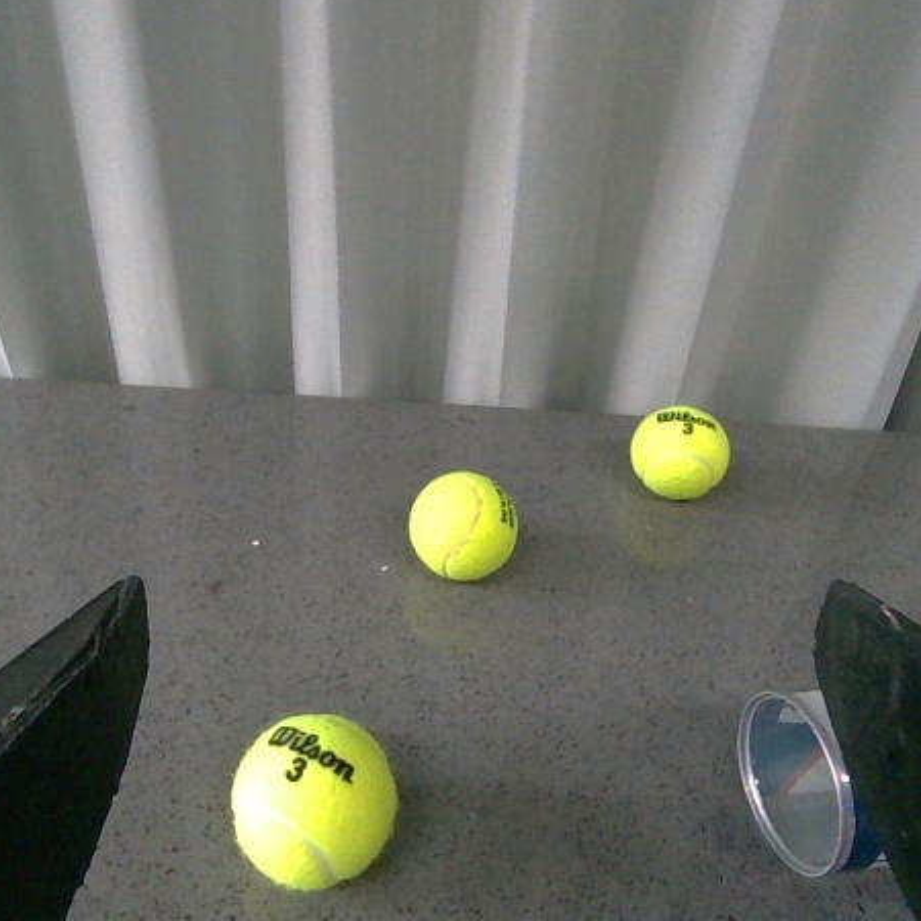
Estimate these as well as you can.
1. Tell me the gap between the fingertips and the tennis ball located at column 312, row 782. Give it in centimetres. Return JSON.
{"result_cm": 24.4}
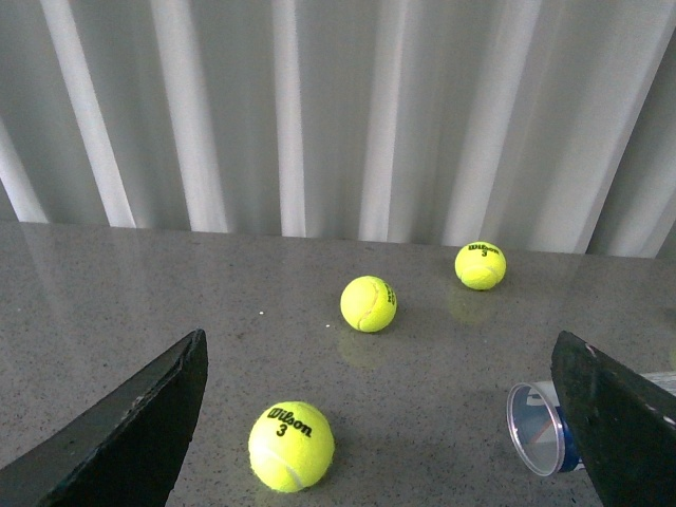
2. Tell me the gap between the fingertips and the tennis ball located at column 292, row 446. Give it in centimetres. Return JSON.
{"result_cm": 24.3}
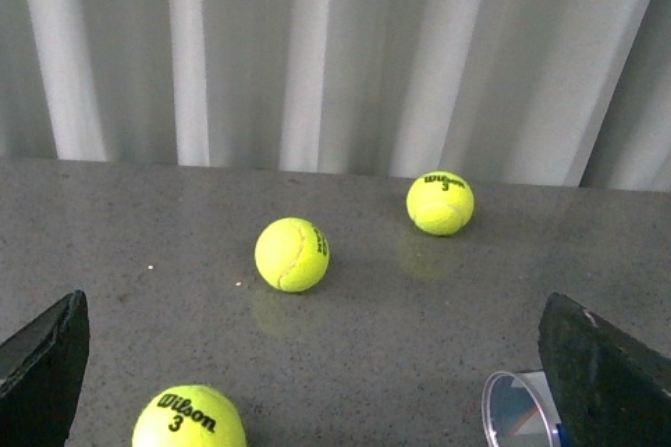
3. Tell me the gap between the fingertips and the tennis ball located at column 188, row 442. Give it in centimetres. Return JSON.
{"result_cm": 24.1}
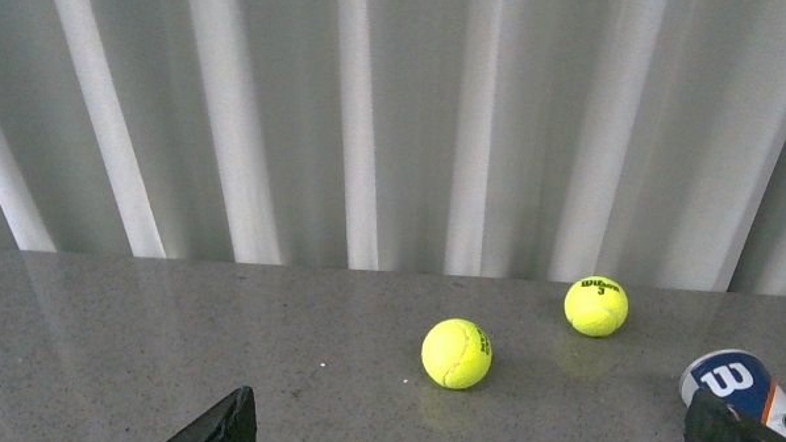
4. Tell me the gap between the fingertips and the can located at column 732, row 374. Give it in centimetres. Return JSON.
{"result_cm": 35.2}
